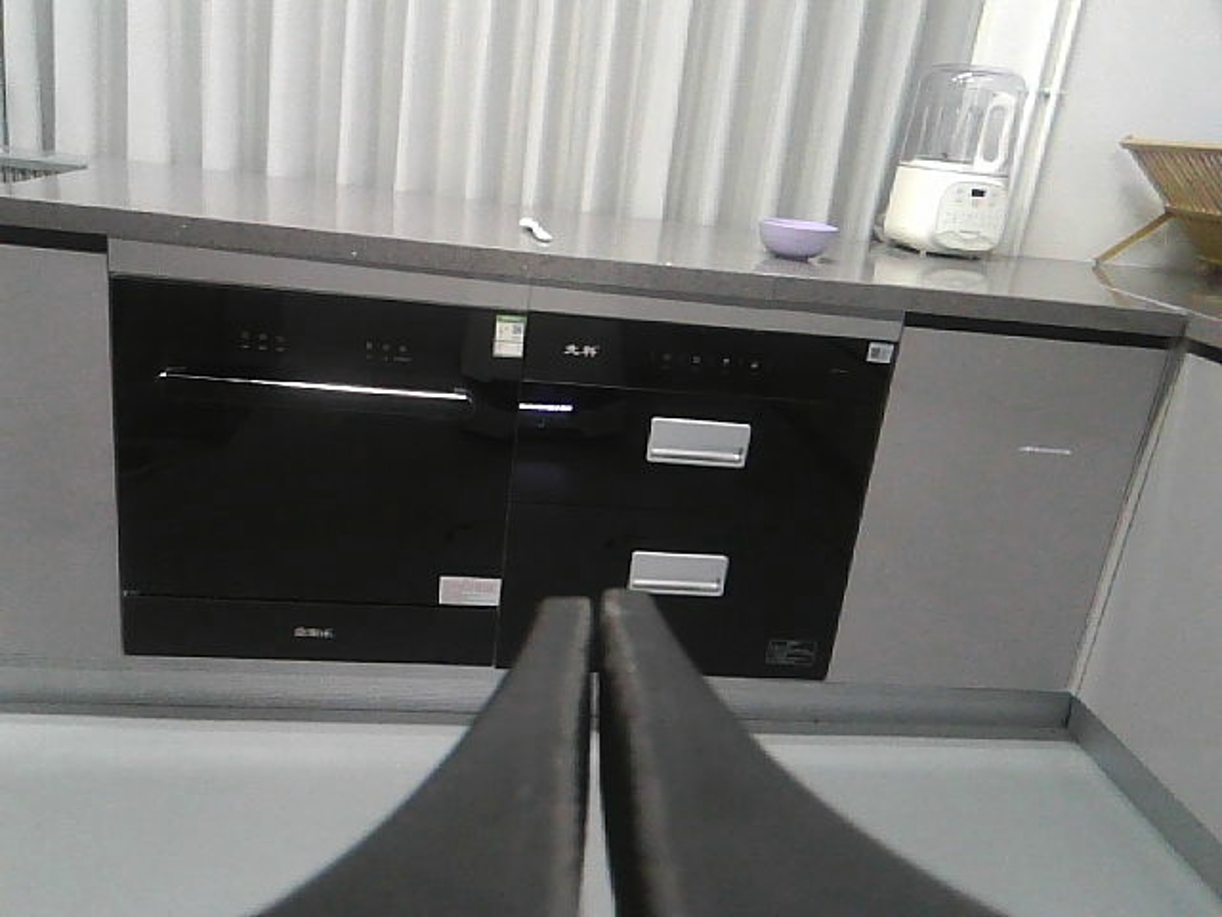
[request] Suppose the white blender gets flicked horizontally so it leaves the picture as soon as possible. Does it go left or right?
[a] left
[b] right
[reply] b
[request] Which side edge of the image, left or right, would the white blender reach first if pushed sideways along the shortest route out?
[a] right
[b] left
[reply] a
